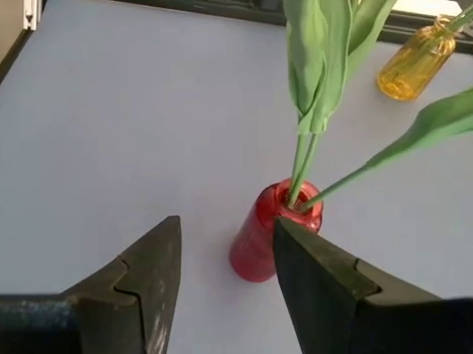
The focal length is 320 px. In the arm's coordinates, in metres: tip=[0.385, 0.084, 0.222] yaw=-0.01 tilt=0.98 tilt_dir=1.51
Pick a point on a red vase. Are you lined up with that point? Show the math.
Red vase: at (250, 251)
Spot straight below the gripper: (191, 340)
Offset right in the picture ≈ 0.044 m
Offset up in the picture ≈ 0.058 m
Picture right, in the arm's axes = (cos(yaw), sin(yaw)) = (cos(-0.01), sin(-0.01)) = (1.000, -0.010)
Picture up, in the arm's axes = (-sin(yaw), cos(yaw)) = (0.010, 1.000)
Move = offset right × picture right + offset up × picture up = 0.044 × (1.000, -0.010) + 0.058 × (0.010, 1.000) = (0.045, 0.058) m
New position = tip + move = (0.385, 0.084) + (0.045, 0.058) = (0.430, 0.142) m
Distance to move = √(0.045² + 0.058²) = 0.073 m
Lined up (within 0.02 m)? 0.073 ≥ 0.02, so no
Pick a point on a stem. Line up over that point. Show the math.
Stem: at (299, 171)
Spot straight below the gripper: (191, 340)
Offset right in the picture ≈ 0.058 m
Offset up in the picture ≈ 0.073 m
Picture right, in the arm's axes = (cos(yaw), sin(yaw)) = (cos(-0.01), sin(-0.01)) = (1.000, -0.010)
Picture up, in the arm's axes = (-sin(yaw), cos(yaw)) = (0.010, 1.000)
Move = offset right × picture right + offset up × picture up = 0.058 × (1.000, -0.010) + 0.073 × (0.010, 1.000) = (0.059, 0.072) m
New position = tip + move = (0.385, 0.084) + (0.059, 0.072) = (0.444, 0.156) m
Distance to move = √(0.059² + 0.072²) = 0.093 m
Lined up to begin with (within 0.02 m)? 0.093 ≥ 0.02, so no
